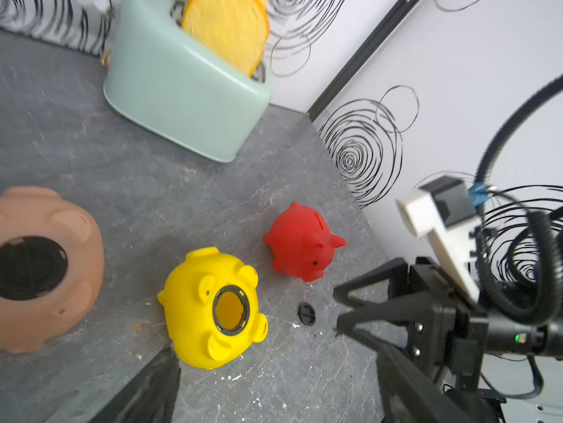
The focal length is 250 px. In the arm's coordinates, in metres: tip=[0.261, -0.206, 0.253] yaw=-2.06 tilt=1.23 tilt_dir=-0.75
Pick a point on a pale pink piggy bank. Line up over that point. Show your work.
Pale pink piggy bank: at (14, 268)
Where the gripper would land: (129, 402)
Error right in the image ~ -0.116 m
Error up in the image ~ 0.065 m
Image right, in the arm's axes = (cos(yaw), sin(yaw)) = (cos(-2.06), sin(-2.06)) = (-0.470, -0.883)
Image up, in the arm's axes = (-sin(yaw), cos(yaw)) = (0.883, -0.470)
Move = error right * image right + error up * image up = -0.116 * (-0.470, -0.883) + 0.065 * (0.883, -0.470) = (0.112, 0.072) m
Target = tip + move = (0.261, -0.206) + (0.112, 0.072) = (0.373, -0.134) m
Length of the move = sqrt(0.112**2 + 0.072**2) = 0.133 m
Lined up to begin with (within 0.02 m)? 0.133 >= 0.02, so no
